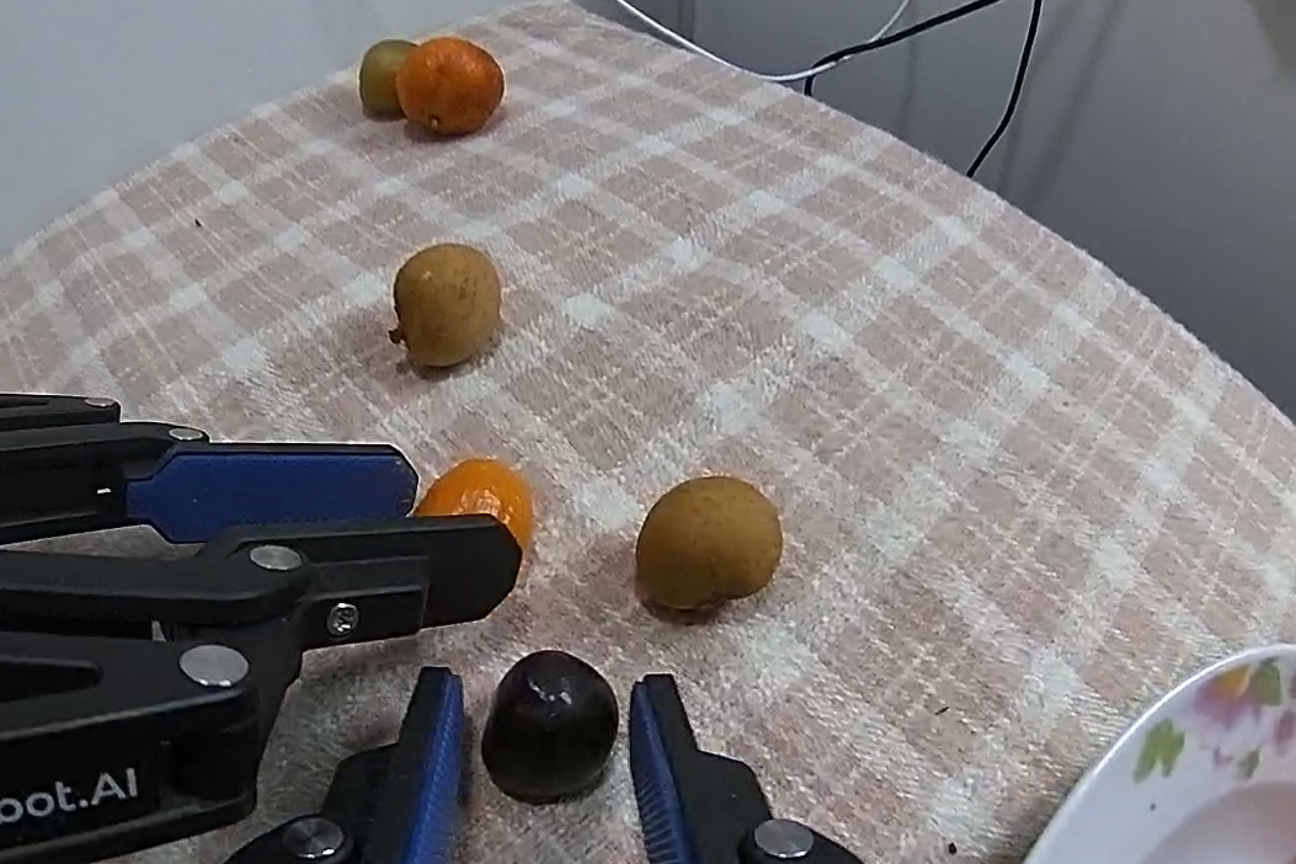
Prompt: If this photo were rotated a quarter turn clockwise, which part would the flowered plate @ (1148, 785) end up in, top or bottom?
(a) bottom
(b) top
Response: a

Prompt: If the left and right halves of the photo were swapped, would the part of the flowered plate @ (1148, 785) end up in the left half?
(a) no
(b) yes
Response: b

